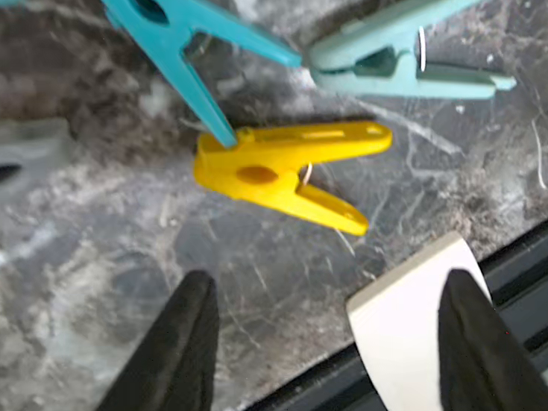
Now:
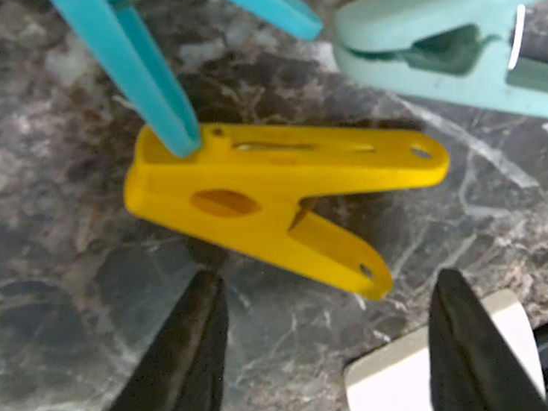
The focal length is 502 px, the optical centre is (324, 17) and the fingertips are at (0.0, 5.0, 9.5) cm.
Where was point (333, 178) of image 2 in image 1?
[321, 153]
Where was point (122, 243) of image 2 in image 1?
[189, 218]
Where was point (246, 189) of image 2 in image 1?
[268, 164]
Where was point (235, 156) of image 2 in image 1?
[258, 145]
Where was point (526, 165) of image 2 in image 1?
[449, 137]
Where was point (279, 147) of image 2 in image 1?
[285, 138]
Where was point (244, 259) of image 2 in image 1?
[271, 216]
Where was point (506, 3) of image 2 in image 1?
[408, 30]
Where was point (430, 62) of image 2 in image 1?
[369, 71]
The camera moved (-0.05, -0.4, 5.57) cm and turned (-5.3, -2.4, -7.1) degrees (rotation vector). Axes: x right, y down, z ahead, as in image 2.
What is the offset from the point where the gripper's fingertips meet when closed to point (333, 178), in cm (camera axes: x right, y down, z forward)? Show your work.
Same point in image 1: (321, 153)
Lens distortion: small
Without the rotation = (321, 153) rotated by (5.3, 2.4, 7.1) degrees = (328, 104)
Disparity in y = 104 - 178 = -74 px
Pixels from centre = 104 - 17 = 87 px
Depth = (focal length * move down - pixels from centre * move ahead) / disparity = (502 * (-0.4) - 87 * 5.57) / (-74) = (-200.8 - 484.59) / (-74) = -685.39 / (-74) = 9.3 cm
Right of the camera: about 0.2 cm
Down from the camera: about 2.8 cm
Offset = (right, down, depth) - fingertips = (0.2, 2.8, 9.3) - (0.0, 5.0, 9.5) = (0.2, -2.2, -0.2) cm
Would closing now pinch that exact spot? no
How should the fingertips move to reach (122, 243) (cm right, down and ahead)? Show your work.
Same point in image 1: (189, 218)
Lens distortion: small
Without the rotation = (189, 218) rotated by (5.3, 2.4, 7.1) degrees = (195, 148)
Disparity in y = 148 - 243 = -95 px
Pixels from centre = 148 - 17 = 131 px
Depth = (focal length * move down - pixels from centre * move ahead) / disparity = (502 * (-0.4) - 131 * 5.57) / (-95) = (-200.8 - 729.67) / (-95) = -930.47 / (-95) = 9.8 cm
Right of the camera: about -3.9 cm
Down from the camera: about 4.1 cm
Offset = (right, down, depth) - fingertips = (-3.9, 4.1, 9.8) - (0.0, 5.0, 9.5) = (-3.9, -0.9, 0.3) cm
Would closing now pinch that exact spot? maybe
